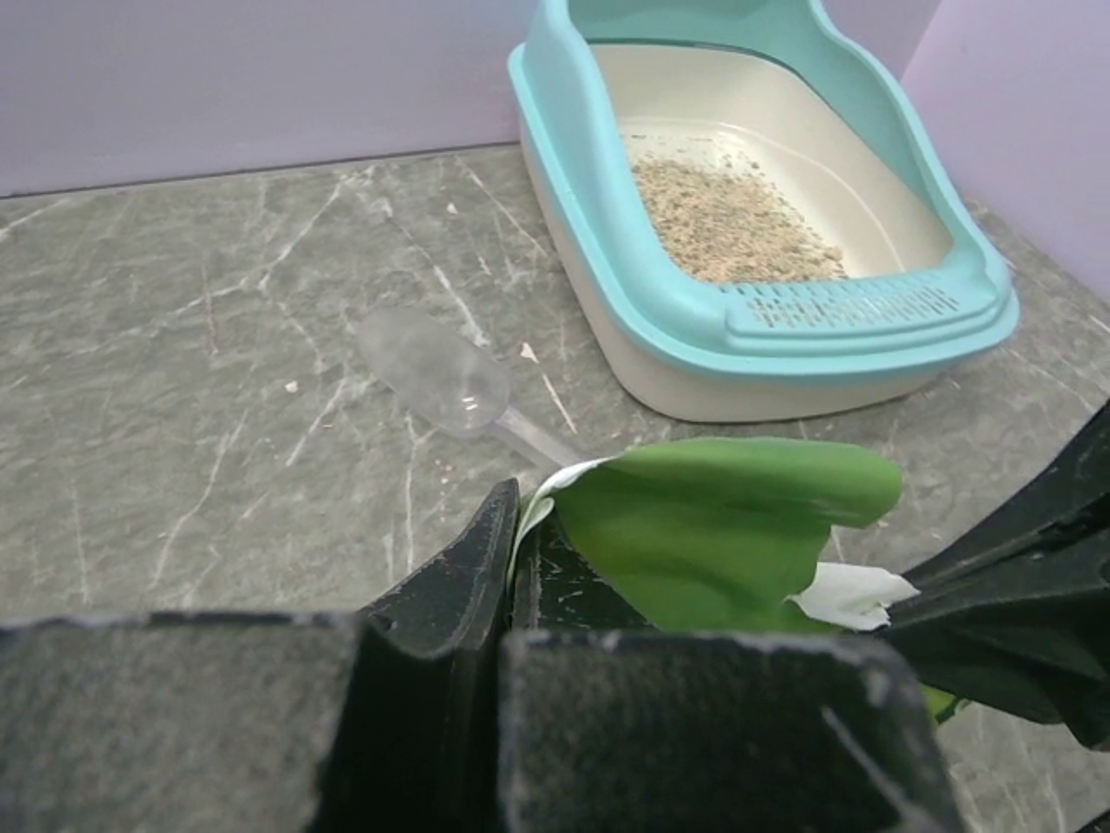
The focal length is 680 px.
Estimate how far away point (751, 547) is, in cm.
15.6
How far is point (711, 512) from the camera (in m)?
0.150
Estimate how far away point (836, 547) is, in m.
0.458
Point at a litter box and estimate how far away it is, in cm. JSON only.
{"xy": [703, 85], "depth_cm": 75.1}
